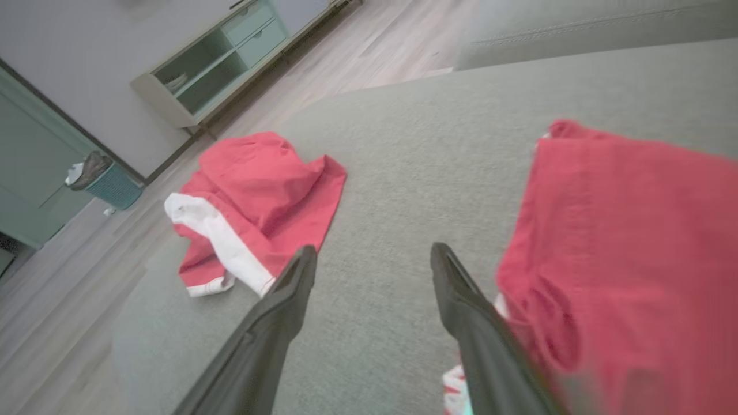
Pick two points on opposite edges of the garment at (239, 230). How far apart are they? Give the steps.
Physical size ≈ 16.1 cm
Edges: (212, 293), (280, 137)
Apparent size = √((280 − 212)² + (293 − 137)²) = 170 px
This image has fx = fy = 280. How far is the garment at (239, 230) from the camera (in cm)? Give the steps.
Depth = focal length × physical size ÷ apparent size = 280 × 16.1 ÷ 170 = 26.5 cm
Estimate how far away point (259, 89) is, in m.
2.19
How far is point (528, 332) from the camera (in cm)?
9.8
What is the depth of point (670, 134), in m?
0.15
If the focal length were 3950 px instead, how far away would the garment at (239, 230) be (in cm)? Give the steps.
Depth = focal length × physical size ÷ apparent size = 3950 × 16.1 ÷ 170 = 374.1 cm
